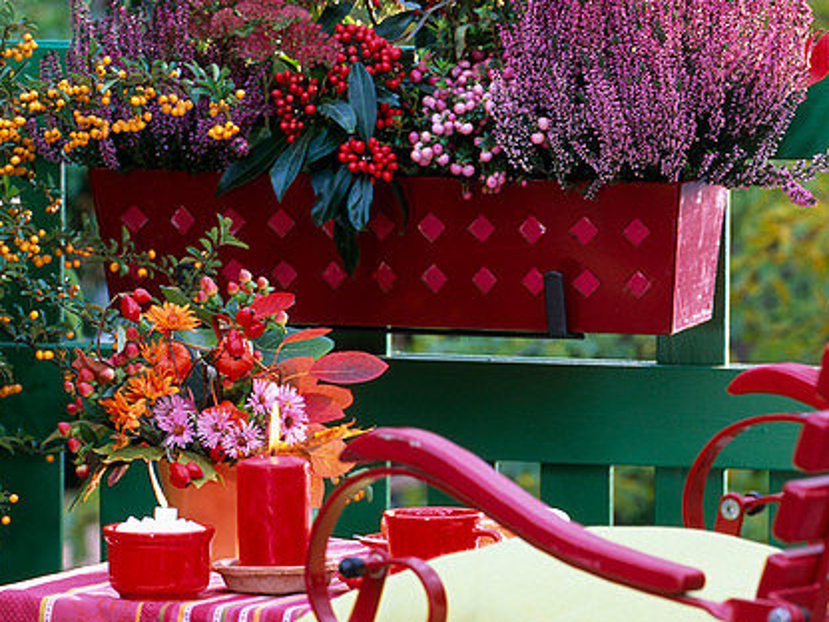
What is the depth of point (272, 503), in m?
5.461
